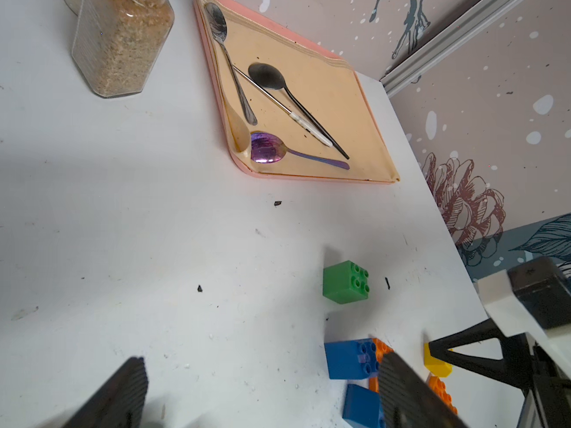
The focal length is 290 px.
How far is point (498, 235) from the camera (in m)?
0.651
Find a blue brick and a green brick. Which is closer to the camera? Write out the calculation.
Blue brick: pixel (363, 415), depth: about 27.9 cm
Green brick: pixel (346, 278), depth: about 32.0 cm
Depths: 27.9 < 32.0
Closer to the camera: blue brick
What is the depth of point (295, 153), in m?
0.390
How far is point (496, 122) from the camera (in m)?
0.643
